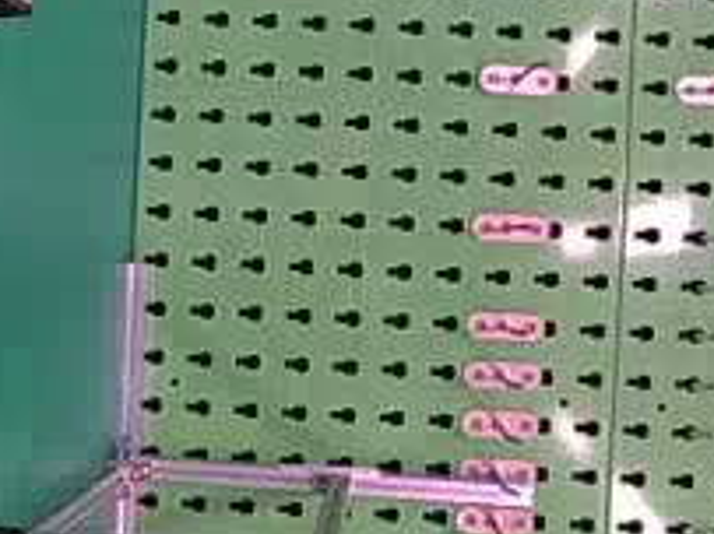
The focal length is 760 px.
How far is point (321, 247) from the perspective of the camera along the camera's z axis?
805mm

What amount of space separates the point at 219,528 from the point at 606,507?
41.5cm

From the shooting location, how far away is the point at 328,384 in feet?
2.652

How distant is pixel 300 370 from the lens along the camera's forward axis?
81.6 centimetres

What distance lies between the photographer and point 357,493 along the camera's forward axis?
2.581ft

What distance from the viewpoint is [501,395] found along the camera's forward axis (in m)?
0.800

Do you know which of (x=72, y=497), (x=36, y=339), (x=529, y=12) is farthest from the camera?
(x=529, y=12)

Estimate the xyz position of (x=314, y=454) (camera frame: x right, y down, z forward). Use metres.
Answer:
(-0.044, 0.201, 0.811)

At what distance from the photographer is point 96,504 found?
2.263 ft

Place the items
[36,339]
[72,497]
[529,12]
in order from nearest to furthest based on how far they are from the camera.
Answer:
[36,339] < [72,497] < [529,12]

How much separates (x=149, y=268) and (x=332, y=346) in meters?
0.211

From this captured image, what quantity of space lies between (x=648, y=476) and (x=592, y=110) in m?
0.392

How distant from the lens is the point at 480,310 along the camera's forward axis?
799 millimetres

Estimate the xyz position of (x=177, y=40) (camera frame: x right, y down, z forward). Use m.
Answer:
(-0.189, -0.240, 0.809)

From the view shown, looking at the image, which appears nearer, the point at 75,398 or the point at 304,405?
the point at 75,398

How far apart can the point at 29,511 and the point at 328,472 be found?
0.293 m

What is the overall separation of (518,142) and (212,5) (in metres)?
0.355

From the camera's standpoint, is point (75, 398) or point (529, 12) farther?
point (529, 12)

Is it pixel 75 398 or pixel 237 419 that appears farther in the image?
pixel 237 419

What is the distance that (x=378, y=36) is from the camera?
80.1 cm

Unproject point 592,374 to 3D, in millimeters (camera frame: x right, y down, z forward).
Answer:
(252, 114, 801)

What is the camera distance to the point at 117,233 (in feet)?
2.524
